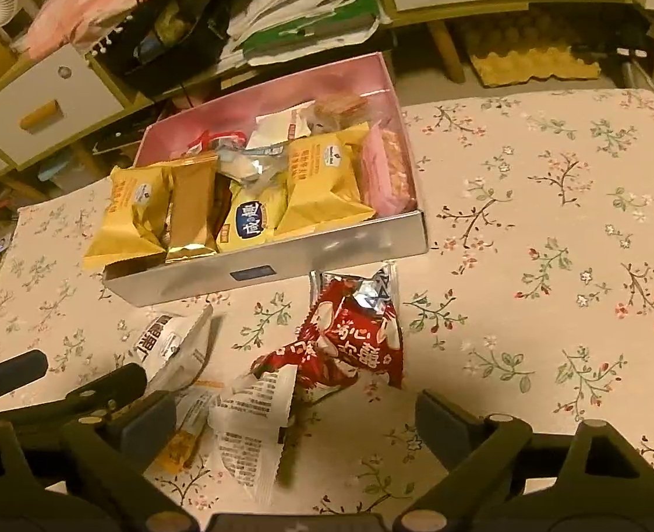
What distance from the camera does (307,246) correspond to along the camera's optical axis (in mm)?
290

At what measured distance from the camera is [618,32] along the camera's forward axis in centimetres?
61.4

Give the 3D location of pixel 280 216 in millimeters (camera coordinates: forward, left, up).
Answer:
(322, 35, 37)

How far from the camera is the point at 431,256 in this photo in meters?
0.300

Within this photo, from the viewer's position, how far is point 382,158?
0.975 feet

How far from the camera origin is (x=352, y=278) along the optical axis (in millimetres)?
293

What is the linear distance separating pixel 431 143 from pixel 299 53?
1.364ft

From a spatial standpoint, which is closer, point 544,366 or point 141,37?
point 544,366

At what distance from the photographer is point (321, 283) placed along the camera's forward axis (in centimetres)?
29.3

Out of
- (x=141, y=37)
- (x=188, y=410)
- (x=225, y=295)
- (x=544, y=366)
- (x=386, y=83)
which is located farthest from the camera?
(x=141, y=37)

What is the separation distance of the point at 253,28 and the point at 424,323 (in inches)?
25.08

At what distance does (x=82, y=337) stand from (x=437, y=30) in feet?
2.515

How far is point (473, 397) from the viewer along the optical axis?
0.244 metres

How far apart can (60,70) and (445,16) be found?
726mm

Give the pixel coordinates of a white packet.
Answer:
(253,433)

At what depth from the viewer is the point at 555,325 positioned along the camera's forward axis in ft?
0.820

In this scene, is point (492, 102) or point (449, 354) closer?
point (449, 354)

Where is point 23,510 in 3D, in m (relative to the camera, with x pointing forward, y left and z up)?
(0.046, 0.045, -0.036)
